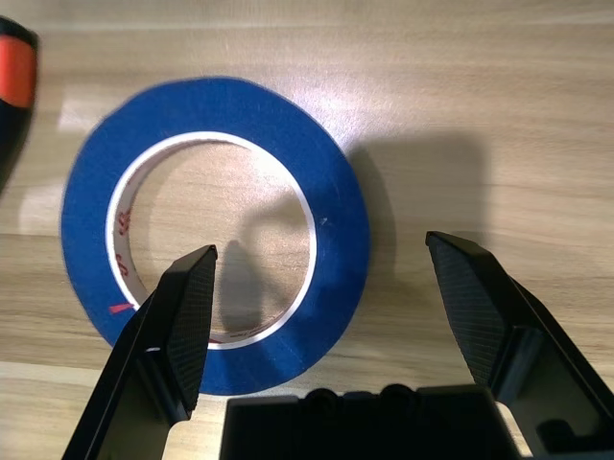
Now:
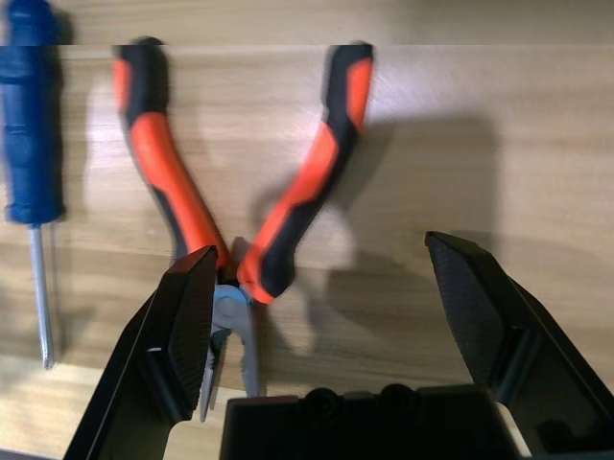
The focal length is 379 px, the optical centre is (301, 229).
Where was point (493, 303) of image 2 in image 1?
on the gripper
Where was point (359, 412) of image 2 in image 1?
on the gripper
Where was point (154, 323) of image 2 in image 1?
on the gripper
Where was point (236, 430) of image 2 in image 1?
on the gripper
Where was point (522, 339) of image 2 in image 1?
on the gripper
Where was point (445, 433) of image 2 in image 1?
on the gripper
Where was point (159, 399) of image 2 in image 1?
on the gripper
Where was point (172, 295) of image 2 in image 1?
on the gripper
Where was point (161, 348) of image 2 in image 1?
on the gripper
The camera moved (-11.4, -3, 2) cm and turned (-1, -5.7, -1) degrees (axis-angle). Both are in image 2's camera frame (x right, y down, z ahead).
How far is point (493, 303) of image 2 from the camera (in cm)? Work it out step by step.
Same point in image 1: it moves with the camera, so can't triangulate
Depth by eye ≈ 8.4 cm
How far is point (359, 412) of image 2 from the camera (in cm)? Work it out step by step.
Same point in image 1: it moves with the camera, so can't triangulate
Depth by eye ≈ 6.3 cm
